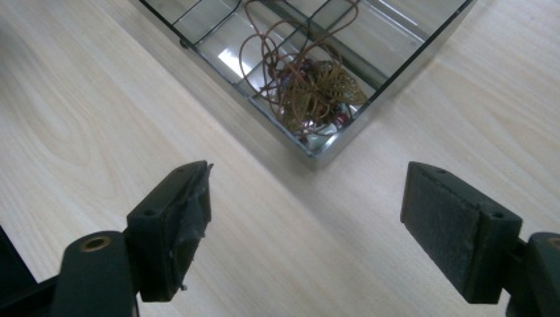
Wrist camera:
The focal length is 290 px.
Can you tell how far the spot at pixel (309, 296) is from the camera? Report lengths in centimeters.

14.8cm

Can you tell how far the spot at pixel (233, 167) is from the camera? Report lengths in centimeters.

17.0cm

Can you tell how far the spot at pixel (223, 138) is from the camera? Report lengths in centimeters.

17.6cm

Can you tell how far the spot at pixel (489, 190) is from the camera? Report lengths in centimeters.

15.3cm

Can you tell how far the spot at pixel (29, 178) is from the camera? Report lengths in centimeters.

18.4cm

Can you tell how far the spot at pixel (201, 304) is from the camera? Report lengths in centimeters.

15.3cm

